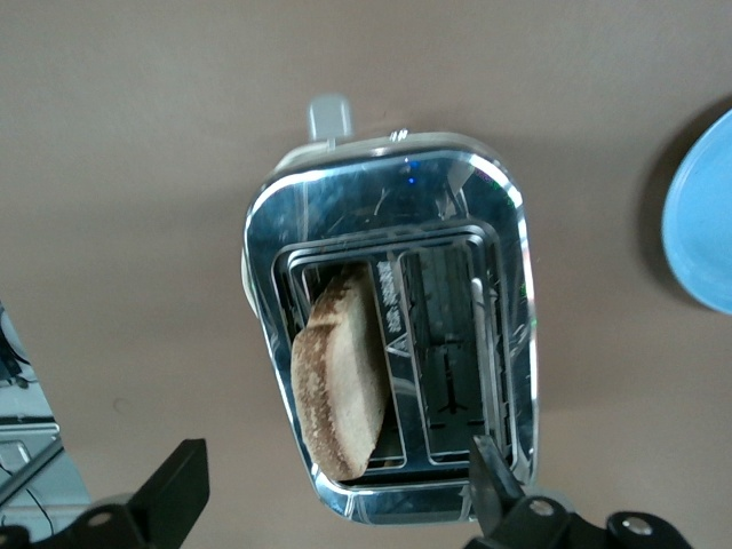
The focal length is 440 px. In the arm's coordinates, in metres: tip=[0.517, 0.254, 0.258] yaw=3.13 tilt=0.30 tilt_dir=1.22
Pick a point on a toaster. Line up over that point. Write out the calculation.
Toaster: pixel (423, 208)
Spot straight below the gripper: (369, 325)
Error right in the image: about 0.029 m
Error up in the image: about 0.070 m
Image right, in the arm's axes = (cos(yaw), sin(yaw)) = (cos(3.13), sin(3.13)) = (-1.000, 0.012)
Image up, in the arm's axes = (-sin(yaw), cos(yaw)) = (-0.012, -1.000)
Move = error right * image right + error up * image up = 0.029 * (-1.000, 0.012) + 0.070 * (-0.012, -1.000) = (-0.030, -0.070) m
Goal = tip + move = (0.517, 0.254) + (-0.030, -0.070) = (0.487, 0.184) m
Distance to move = sqrt((-0.030)^2 + (-0.070)^2) = 0.076 m
Lined up before the move (within 0.02 m)? 0.076 >= 0.02, so no
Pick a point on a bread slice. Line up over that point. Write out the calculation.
Bread slice: pixel (339, 365)
Spot straight below the gripper: (369, 325)
Error right in the image: about -0.012 m
Error up in the image: about -0.005 m
Image right, in the arm's axes = (cos(yaw), sin(yaw)) = (cos(3.13), sin(3.13)) = (-1.000, 0.012)
Image up, in the arm's axes = (-sin(yaw), cos(yaw)) = (-0.012, -1.000)
Move = error right * image right + error up * image up = -0.012 * (-1.000, 0.012) + (-0.005) * (-0.012, -1.000) = (0.012, 0.005) m
Goal = tip + move = (0.517, 0.254) + (0.012, 0.005) = (0.529, 0.259) m
Distance to move = sqrt(0.012^2 + 0.005^2) = 0.013 m
Lined up before the move (within 0.02 m)? 0.013 < 0.02, so yes
